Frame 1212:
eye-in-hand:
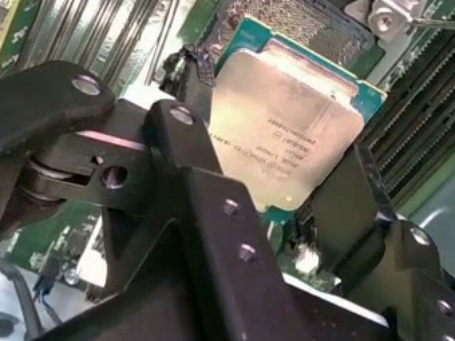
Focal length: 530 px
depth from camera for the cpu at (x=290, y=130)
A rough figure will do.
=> 148 mm.
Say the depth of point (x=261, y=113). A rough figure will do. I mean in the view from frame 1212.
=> 146 mm.
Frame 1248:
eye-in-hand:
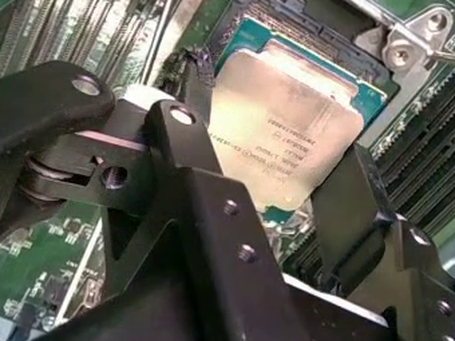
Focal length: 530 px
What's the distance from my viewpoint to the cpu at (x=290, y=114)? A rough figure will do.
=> 146 mm.
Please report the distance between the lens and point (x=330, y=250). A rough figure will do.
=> 142 mm.
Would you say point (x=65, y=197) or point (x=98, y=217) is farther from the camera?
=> Point (x=98, y=217).
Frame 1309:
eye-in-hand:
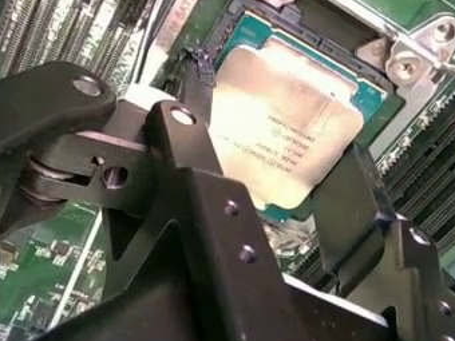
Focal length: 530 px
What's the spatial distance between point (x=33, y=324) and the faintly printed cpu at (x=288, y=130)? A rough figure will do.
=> 133 mm.
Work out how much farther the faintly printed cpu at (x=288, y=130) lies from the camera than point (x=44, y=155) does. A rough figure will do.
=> 46 mm.
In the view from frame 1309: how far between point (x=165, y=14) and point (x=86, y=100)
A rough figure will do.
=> 47 mm.
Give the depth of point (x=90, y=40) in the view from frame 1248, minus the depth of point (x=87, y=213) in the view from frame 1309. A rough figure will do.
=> -25 mm.
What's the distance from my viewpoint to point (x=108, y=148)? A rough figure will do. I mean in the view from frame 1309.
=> 105 mm.
